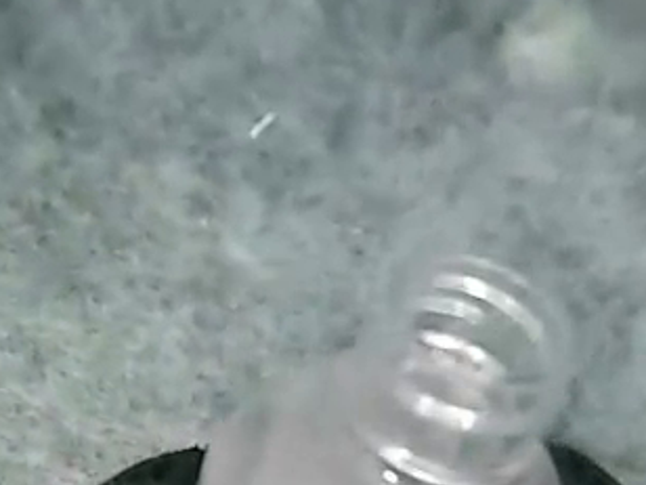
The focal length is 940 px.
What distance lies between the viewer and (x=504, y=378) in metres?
0.110

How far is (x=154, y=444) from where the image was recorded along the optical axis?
0.447 feet

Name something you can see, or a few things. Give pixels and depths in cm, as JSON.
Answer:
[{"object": "bottle", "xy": [466, 364], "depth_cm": 11.0}]

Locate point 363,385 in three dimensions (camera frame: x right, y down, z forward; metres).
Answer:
(0.005, 0.017, 0.113)

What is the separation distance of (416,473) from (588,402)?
23mm

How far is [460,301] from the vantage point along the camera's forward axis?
0.111 m

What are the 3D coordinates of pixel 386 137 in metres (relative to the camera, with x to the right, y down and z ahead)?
(0.007, -0.011, 0.103)

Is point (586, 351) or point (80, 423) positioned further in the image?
point (80, 423)

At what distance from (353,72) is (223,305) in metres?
0.036

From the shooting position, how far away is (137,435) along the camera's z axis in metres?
0.136

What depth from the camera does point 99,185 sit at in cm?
11.5

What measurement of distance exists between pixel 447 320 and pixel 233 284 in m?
0.027

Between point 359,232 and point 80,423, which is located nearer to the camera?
point 359,232

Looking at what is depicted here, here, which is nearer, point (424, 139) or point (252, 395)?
point (424, 139)

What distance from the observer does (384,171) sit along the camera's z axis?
4.11 inches

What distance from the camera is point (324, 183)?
0.107 metres

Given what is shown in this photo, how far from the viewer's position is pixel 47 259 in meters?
0.123
